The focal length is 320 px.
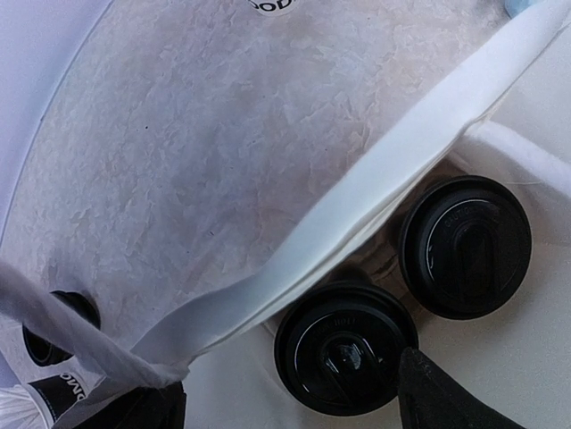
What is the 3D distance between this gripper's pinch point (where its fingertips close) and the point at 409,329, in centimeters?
10.3

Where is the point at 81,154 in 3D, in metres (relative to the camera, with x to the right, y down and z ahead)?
(-0.302, -0.090, 0.392)

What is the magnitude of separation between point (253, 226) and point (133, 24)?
370 millimetres

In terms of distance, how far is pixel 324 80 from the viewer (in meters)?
0.314

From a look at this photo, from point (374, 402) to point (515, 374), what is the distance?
21.8 cm

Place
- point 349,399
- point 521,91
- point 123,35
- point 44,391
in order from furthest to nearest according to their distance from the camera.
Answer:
point 123,35 → point 44,391 → point 521,91 → point 349,399

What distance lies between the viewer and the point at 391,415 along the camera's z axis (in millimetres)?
276

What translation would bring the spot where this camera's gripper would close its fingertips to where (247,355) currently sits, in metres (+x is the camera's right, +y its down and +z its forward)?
(-0.044, 0.104, 0.230)

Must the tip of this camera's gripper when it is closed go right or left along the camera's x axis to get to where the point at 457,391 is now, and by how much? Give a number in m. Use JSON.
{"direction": "right", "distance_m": 0.041}

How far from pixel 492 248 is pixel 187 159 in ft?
1.030

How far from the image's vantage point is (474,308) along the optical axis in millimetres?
186

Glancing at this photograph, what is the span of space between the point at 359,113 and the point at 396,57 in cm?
8.1

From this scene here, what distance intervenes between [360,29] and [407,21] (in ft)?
0.184

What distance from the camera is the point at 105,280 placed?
1.215ft

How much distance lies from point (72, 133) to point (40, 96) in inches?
5.80

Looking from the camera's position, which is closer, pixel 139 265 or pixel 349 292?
pixel 349 292

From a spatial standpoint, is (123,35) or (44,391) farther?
(123,35)

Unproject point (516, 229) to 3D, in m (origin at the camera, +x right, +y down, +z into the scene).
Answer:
(0.159, 0.010, 0.179)

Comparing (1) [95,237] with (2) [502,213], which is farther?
(1) [95,237]

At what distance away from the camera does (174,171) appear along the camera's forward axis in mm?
350

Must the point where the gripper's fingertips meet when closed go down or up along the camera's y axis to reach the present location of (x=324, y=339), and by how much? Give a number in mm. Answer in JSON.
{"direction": "down", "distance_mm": 21}

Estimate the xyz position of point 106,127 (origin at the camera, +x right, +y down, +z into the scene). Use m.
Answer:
(-0.252, -0.123, 0.381)

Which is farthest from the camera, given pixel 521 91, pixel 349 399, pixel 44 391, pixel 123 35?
pixel 123 35

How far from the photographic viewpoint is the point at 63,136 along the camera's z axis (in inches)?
15.95

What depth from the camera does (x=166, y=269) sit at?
34.8 cm

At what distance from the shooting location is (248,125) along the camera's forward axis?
0.331 metres

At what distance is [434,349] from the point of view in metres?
0.274
